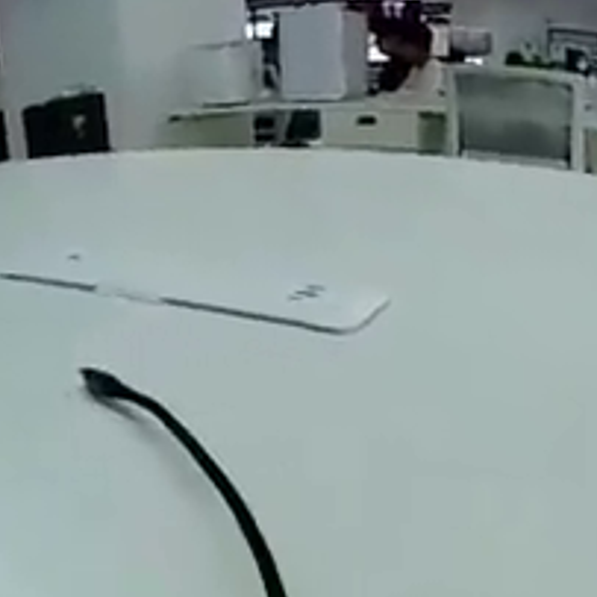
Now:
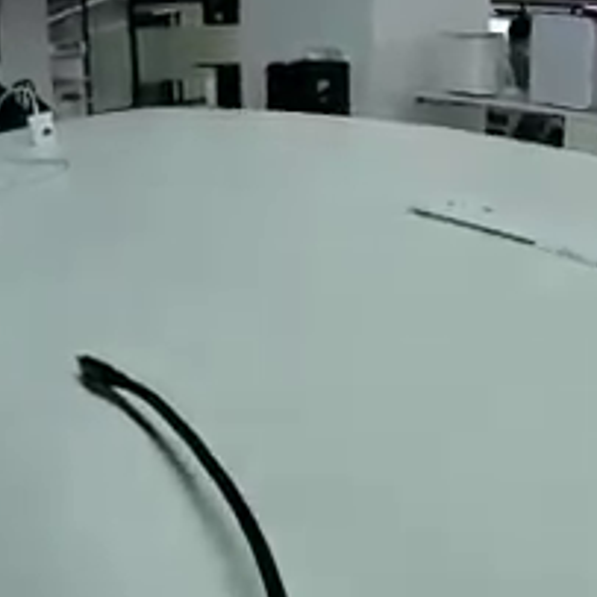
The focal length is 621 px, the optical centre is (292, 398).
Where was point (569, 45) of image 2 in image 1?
[314, 35]
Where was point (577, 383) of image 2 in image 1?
[1, 511]
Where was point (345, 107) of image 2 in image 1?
[104, 139]
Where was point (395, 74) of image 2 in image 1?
[152, 97]
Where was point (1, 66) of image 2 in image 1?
out of view
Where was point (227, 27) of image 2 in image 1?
out of view
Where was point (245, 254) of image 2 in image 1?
out of view
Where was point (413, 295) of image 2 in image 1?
out of view
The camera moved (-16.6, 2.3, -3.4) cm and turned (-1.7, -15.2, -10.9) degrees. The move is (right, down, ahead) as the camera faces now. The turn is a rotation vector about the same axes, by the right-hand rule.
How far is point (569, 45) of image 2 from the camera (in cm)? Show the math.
Match in image 1: (314, 35)
Lens distortion: too large to triangulate
Estimated depth ≈ 195.2 cm
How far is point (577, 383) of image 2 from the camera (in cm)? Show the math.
Match in image 1: (1, 511)
Lens distortion: too large to triangulate
Estimated depth ≈ 23.8 cm
